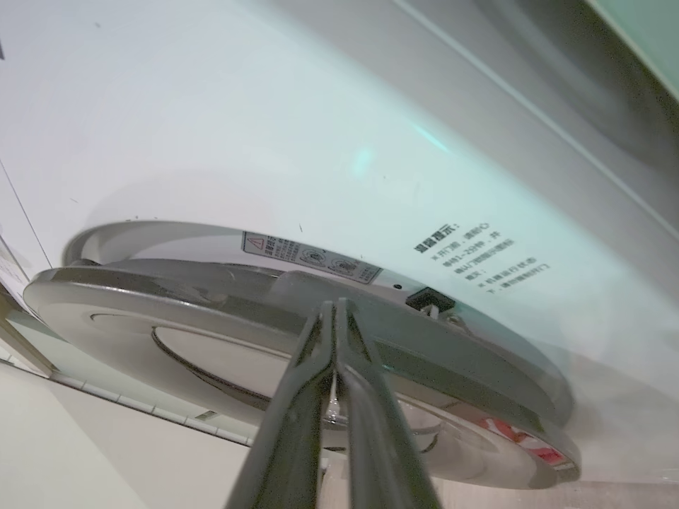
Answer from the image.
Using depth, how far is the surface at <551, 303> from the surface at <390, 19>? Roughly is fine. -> roughly 0.13m
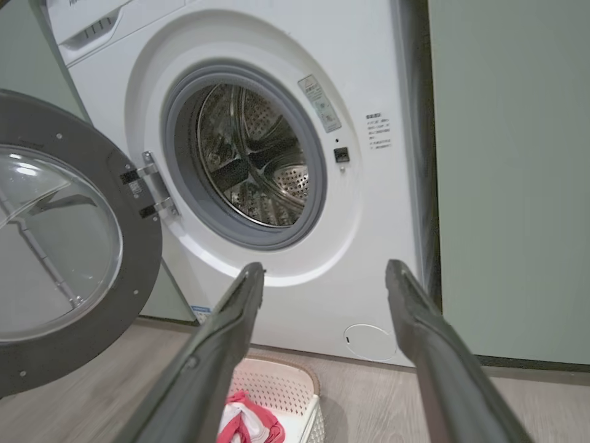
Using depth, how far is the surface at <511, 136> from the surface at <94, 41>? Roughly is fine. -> roughly 0.67m
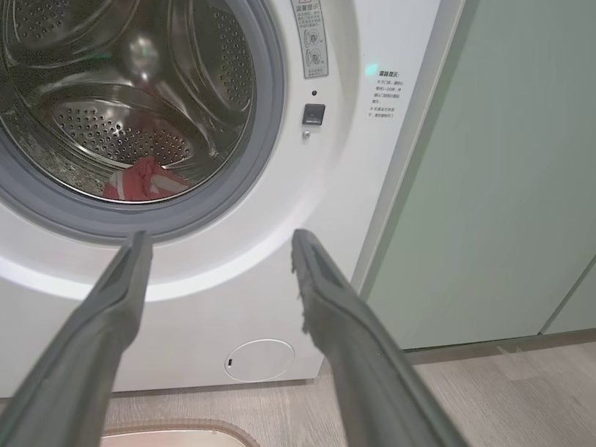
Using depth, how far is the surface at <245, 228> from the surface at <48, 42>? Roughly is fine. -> roughly 0.29m
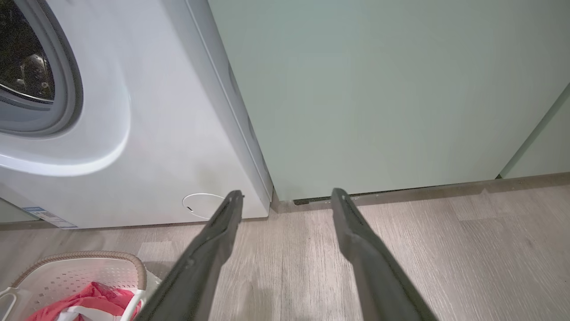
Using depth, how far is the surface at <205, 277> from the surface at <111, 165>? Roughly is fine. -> roughly 0.40m
